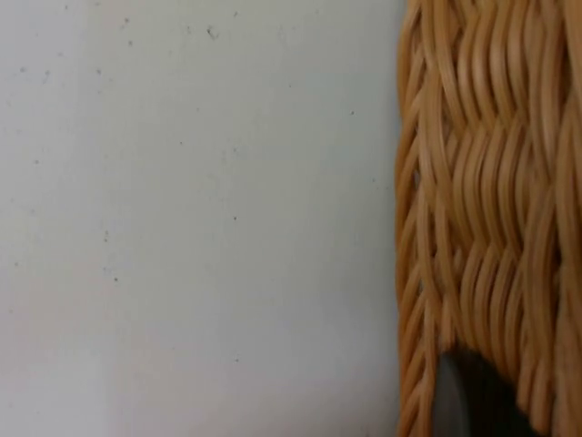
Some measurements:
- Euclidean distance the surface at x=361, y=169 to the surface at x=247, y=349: 0.06 metres
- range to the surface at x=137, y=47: 0.13 metres
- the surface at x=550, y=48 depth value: 0.10 metres
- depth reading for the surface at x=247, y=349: 0.16 metres
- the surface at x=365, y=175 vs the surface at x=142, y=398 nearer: the surface at x=142, y=398
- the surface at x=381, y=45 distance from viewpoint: 0.17 metres
